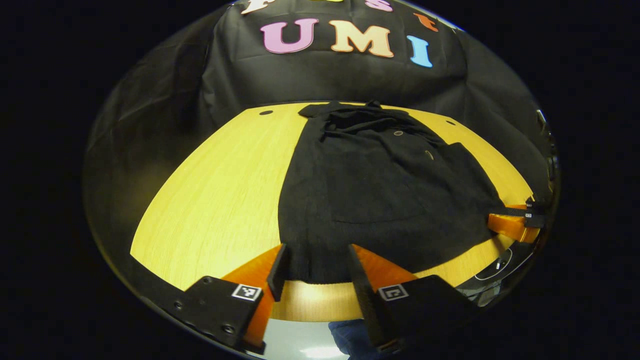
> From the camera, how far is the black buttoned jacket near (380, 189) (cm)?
18.0
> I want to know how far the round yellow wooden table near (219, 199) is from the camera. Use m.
0.176
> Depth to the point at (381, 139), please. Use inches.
9.9
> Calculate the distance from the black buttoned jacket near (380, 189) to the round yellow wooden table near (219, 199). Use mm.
204
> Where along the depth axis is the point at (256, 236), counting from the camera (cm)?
14.0
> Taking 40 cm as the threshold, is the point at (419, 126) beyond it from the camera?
No.
